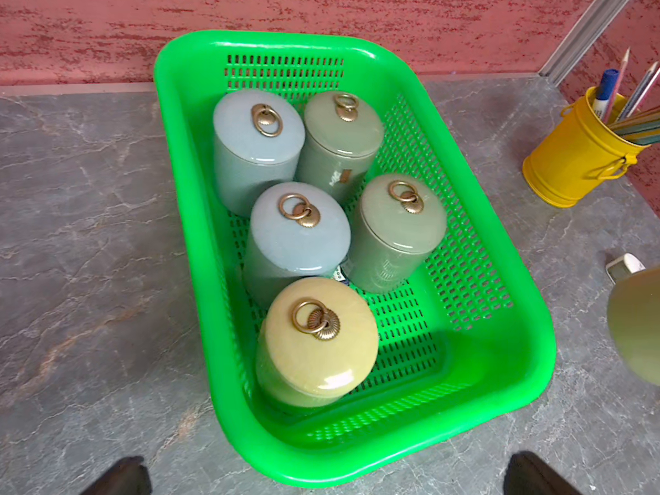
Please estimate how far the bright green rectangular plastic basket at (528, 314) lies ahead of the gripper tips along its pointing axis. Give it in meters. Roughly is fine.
0.19
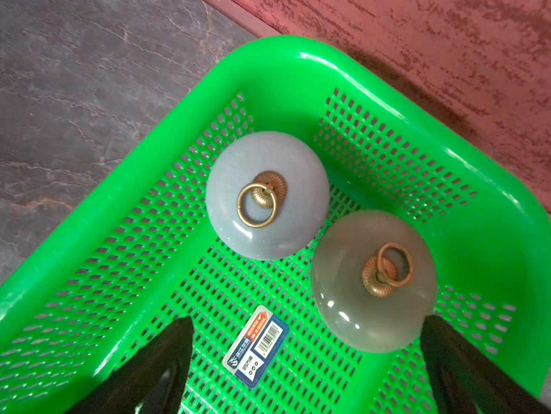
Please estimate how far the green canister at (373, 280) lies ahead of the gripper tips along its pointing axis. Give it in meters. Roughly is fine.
0.04
